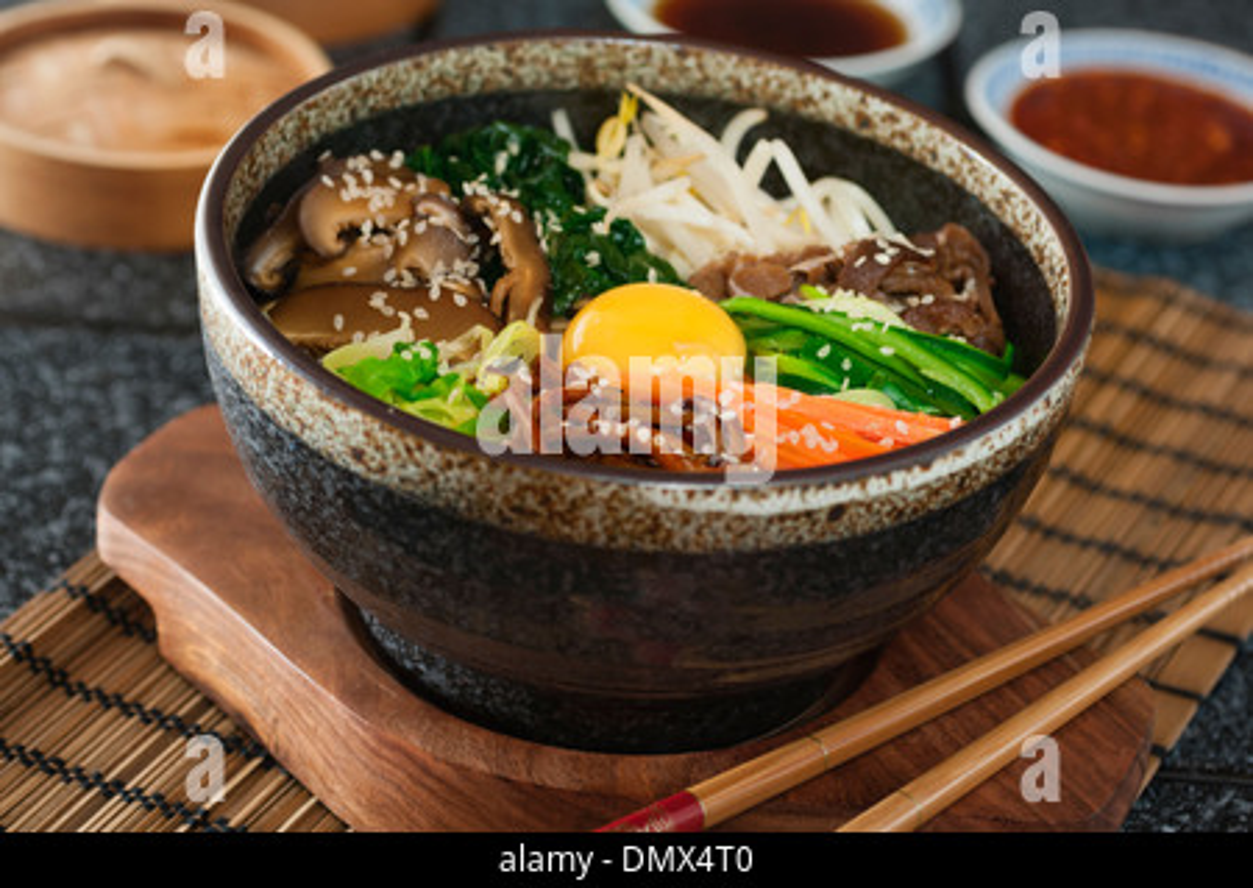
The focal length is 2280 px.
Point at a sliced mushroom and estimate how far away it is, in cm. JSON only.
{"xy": [374, 315], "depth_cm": 46.3}
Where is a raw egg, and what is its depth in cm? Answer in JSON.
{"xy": [655, 335], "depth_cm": 46.3}
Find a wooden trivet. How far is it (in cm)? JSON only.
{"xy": [491, 775], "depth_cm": 44.6}
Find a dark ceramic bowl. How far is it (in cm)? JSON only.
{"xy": [591, 535], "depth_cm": 39.2}
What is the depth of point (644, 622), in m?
0.40
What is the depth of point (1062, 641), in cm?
47.7
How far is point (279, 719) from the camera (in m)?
0.47
